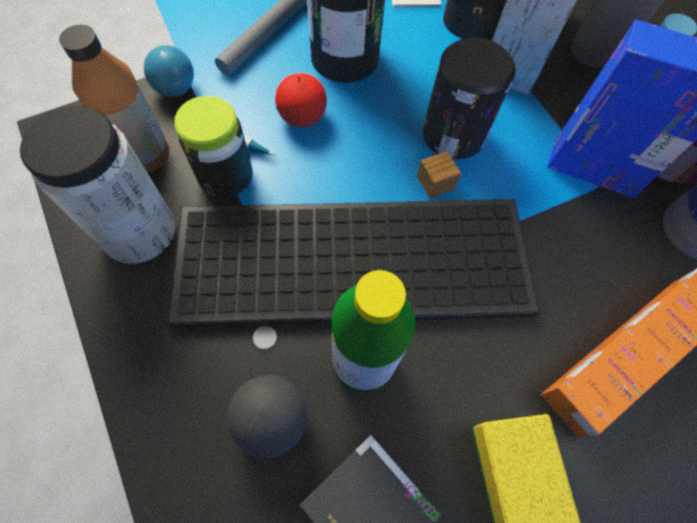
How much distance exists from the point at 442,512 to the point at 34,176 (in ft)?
1.399

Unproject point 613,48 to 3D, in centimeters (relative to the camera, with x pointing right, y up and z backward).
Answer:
(32.2, 25.8, -58.8)

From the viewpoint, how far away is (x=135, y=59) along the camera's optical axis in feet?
4.698

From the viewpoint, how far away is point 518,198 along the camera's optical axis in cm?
53.4

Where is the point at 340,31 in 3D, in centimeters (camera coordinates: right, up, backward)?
(-0.9, 25.4, -52.9)

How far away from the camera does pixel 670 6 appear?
26.41 inches

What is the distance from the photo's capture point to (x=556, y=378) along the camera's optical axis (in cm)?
45.3

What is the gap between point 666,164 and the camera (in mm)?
482

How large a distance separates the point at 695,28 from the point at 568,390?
1.198 ft

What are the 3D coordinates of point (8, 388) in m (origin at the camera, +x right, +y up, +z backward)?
(-0.743, -0.278, -1.027)

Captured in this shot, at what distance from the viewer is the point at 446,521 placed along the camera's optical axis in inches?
15.79

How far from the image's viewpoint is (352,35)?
53.4 centimetres

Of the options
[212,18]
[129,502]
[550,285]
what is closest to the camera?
[129,502]

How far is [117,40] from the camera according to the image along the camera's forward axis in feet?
4.798

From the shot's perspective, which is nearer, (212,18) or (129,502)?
(129,502)

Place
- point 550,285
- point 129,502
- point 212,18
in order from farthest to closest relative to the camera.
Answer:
1. point 212,18
2. point 550,285
3. point 129,502

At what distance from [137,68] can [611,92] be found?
137.4cm

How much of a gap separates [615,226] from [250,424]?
1.411 feet

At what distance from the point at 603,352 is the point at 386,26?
48.2 cm

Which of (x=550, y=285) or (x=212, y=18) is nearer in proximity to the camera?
(x=550, y=285)

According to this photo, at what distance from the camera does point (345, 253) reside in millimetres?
482

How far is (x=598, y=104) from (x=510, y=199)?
119 millimetres
